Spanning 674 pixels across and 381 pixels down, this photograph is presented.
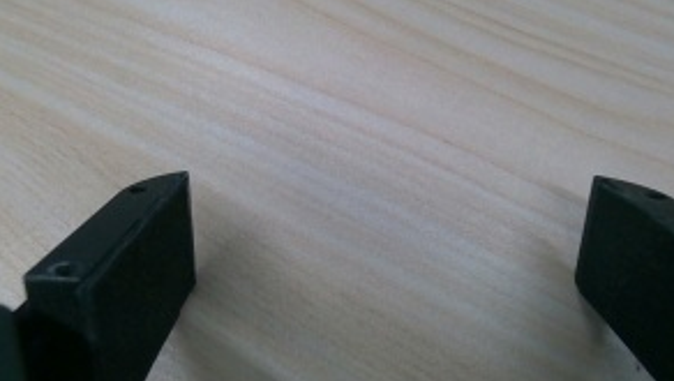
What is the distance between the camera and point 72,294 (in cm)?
5.4

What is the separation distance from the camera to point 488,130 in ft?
0.391

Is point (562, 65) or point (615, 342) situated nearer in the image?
point (615, 342)

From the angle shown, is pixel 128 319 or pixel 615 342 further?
pixel 615 342

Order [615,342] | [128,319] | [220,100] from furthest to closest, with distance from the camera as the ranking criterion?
1. [220,100]
2. [615,342]
3. [128,319]

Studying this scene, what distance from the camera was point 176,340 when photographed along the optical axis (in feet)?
0.323

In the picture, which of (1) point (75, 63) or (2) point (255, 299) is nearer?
(2) point (255, 299)

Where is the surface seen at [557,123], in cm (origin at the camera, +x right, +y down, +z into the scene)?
(5.3, -1.6, 12.0)

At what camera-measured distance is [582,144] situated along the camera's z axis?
11.7 centimetres

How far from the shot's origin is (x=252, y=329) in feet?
0.326

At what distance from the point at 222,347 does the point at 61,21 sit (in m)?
0.101

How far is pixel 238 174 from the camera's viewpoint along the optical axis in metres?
0.114

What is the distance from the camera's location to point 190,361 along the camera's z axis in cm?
9.7

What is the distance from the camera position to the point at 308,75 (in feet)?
0.416

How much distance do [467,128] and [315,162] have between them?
3.7 centimetres

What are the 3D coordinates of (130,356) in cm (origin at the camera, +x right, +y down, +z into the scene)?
(-2.6, 2.1, 6.4)

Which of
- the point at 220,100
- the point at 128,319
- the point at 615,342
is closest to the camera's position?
the point at 128,319

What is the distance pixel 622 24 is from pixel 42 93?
0.154 meters

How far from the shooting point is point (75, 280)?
0.054 meters

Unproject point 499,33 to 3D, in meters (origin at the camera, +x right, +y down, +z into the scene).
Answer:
(0.044, -0.042, 0.133)

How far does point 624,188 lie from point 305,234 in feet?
0.198

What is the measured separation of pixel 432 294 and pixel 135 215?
0.060 meters

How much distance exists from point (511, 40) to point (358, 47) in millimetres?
41
